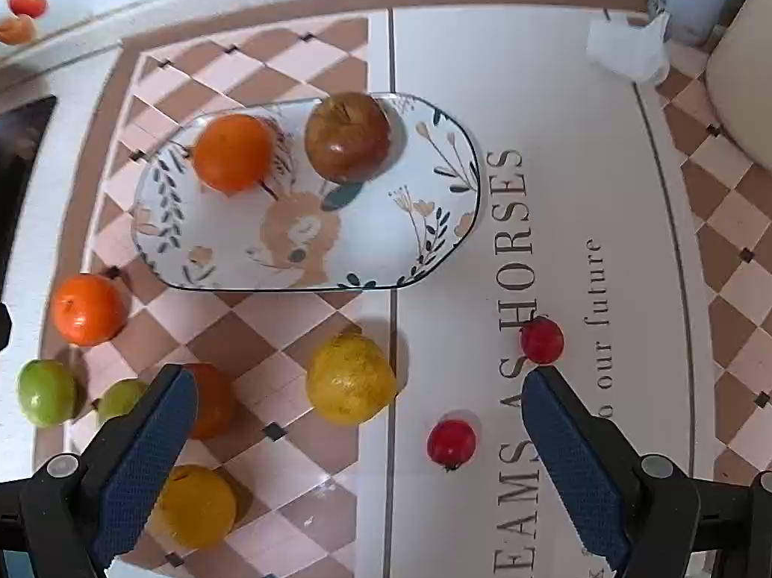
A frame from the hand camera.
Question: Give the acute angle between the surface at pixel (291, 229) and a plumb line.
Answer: Around 88 deg

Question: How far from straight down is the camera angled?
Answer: Around 15 deg

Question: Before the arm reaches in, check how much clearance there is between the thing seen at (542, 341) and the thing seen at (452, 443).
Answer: Around 2.3 inches

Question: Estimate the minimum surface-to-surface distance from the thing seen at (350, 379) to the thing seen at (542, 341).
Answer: Around 3.4 inches

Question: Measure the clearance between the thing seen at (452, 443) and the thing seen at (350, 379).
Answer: Around 1.3 inches

